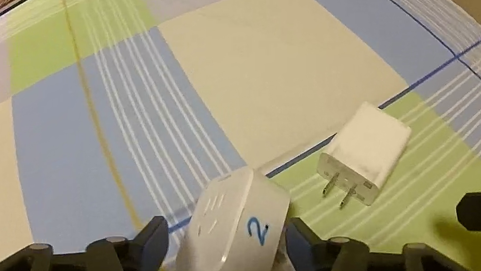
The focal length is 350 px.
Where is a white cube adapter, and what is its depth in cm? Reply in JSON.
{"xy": [231, 234], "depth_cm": 14.2}
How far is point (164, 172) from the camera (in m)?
0.22
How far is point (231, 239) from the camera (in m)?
0.14
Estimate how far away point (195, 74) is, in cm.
26.5
